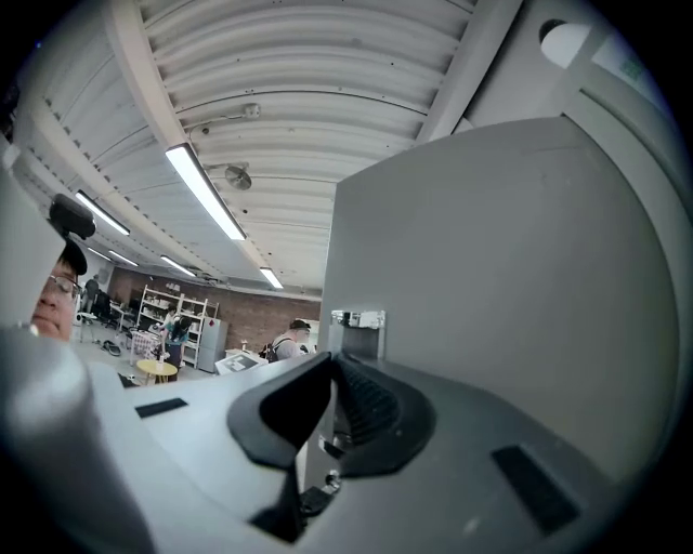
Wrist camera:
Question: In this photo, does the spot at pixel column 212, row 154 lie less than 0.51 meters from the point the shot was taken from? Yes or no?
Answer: no

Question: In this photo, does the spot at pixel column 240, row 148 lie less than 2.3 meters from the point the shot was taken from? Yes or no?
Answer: yes

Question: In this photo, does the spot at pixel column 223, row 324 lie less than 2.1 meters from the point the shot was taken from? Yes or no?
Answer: no

